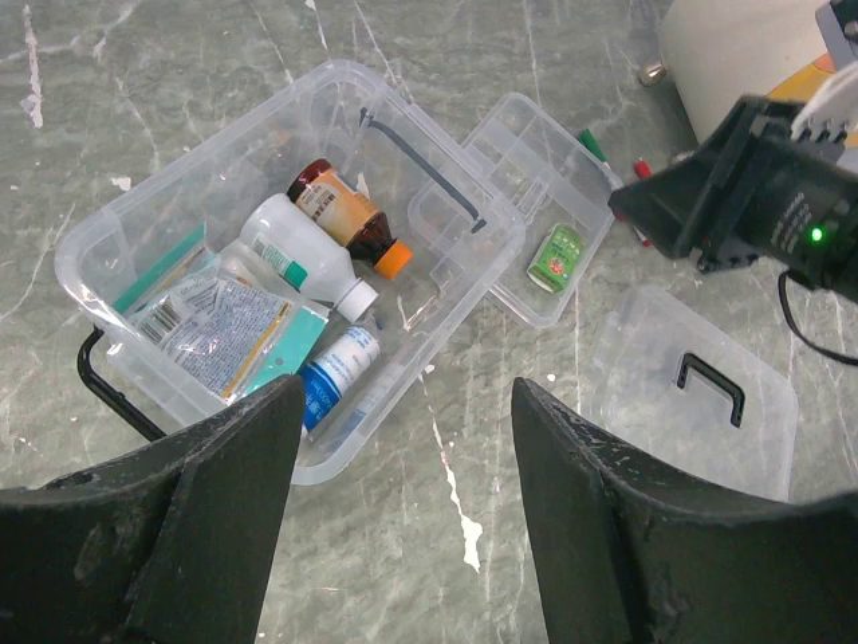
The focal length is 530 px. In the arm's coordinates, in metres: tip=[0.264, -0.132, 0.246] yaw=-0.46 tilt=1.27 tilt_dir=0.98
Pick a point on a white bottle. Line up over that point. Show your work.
White bottle: at (278, 231)
Where the gripper would land: (342, 447)
Error right in the picture: about -0.037 m
Error up in the picture: about 0.154 m
Picture right, in the arm's axes = (cos(yaw), sin(yaw)) = (cos(-0.46), sin(-0.46)) = (0.896, -0.444)
Picture up, in the arm's axes = (-sin(yaw), cos(yaw)) = (0.444, 0.896)
Move = error right * picture right + error up * picture up = -0.037 * (0.896, -0.444) + 0.154 * (0.444, 0.896) = (0.035, 0.154) m
Target = tip + move = (0.264, -0.132) + (0.035, 0.154) = (0.299, 0.022) m
Distance to move = sqrt(0.035^2 + 0.154^2) = 0.158 m
Lined up already (within 0.02 m)? 0.158 >= 0.02, so no
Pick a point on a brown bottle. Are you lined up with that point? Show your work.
Brown bottle: at (346, 215)
Where the gripper would land: (342, 447)
Error right in the picture: about 0.009 m
Error up in the picture: about 0.175 m
Picture right, in the arm's axes = (cos(yaw), sin(yaw)) = (cos(-0.46), sin(-0.46)) = (0.896, -0.444)
Picture up, in the arm's axes = (-sin(yaw), cos(yaw)) = (0.444, 0.896)
Move = error right * picture right + error up * picture up = 0.009 * (0.896, -0.444) + 0.175 * (0.444, 0.896) = (0.086, 0.153) m
Target = tip + move = (0.264, -0.132) + (0.086, 0.153) = (0.350, 0.021) m
Distance to move = sqrt(0.086^2 + 0.153^2) = 0.176 m
Lined up (within 0.02 m)? 0.176 >= 0.02, so no
